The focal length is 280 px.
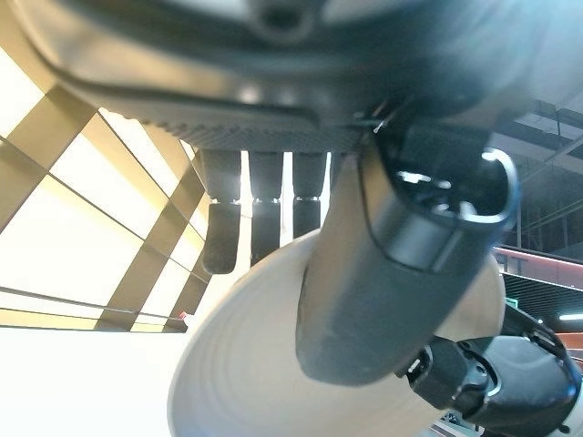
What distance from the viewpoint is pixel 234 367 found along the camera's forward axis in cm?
12.2

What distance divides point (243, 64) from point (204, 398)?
129mm

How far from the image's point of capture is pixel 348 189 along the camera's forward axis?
0.210 feet

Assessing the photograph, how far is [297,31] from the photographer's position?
41 millimetres

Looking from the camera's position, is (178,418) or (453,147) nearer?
(453,147)

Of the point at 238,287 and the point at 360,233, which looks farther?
the point at 238,287

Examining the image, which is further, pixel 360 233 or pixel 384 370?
pixel 384 370

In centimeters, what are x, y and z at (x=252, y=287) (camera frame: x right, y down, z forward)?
(-1.8, 2.0, 9.6)

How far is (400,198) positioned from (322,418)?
170mm

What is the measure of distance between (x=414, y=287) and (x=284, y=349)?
3.37 inches

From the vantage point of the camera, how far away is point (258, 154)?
103mm

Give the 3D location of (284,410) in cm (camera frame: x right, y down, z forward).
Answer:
(-1.1, 10.0, 15.4)

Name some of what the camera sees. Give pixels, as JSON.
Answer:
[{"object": "underside", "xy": [247, 383]}]

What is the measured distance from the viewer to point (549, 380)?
0.584 ft

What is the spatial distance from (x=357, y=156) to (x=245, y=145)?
1.43 inches

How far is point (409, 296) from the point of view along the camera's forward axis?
6.2cm

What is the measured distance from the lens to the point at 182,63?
0.150 ft

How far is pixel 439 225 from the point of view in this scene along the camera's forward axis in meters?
0.052
